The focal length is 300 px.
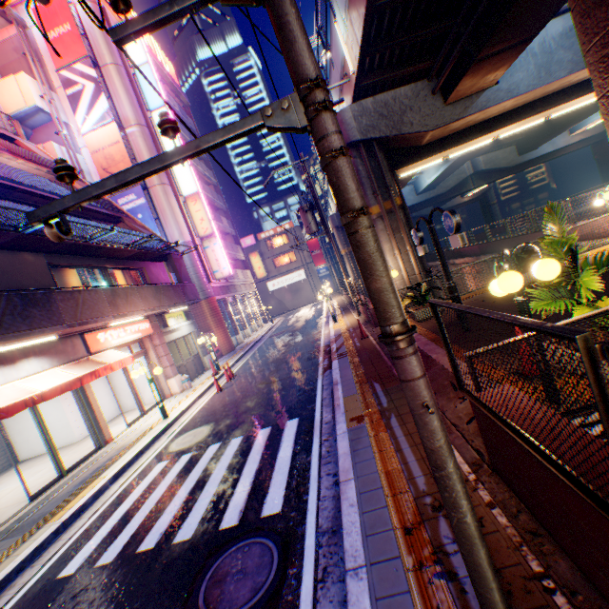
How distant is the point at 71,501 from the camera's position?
7.32 metres

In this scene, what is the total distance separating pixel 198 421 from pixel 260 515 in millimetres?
6545

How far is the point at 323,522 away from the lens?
165 inches

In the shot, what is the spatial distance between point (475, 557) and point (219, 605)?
3.07 metres

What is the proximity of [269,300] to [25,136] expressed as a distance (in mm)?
32305

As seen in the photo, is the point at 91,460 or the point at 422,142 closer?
the point at 91,460

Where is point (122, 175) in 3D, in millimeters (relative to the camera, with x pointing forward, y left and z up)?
(2275, 1362, 963)

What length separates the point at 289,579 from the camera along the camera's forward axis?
3.56 metres

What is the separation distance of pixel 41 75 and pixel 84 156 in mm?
5208

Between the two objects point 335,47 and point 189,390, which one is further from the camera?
point 189,390

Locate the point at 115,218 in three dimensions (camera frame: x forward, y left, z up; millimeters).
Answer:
(17453, 10826, 4936)

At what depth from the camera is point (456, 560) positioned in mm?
2893

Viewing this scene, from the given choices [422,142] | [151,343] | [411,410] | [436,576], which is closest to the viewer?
[411,410]

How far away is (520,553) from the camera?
2.76 metres

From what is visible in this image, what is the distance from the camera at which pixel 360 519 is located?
3770 millimetres

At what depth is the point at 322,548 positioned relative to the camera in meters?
3.80

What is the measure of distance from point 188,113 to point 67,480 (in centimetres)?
3995

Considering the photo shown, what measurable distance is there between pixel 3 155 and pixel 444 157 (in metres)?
20.8

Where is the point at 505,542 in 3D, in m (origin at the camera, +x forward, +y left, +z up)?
(2.89, -1.91, -2.26)

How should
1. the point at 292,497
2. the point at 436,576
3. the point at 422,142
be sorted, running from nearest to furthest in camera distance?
the point at 436,576 → the point at 292,497 → the point at 422,142

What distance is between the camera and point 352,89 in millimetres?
11906

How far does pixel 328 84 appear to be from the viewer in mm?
15555
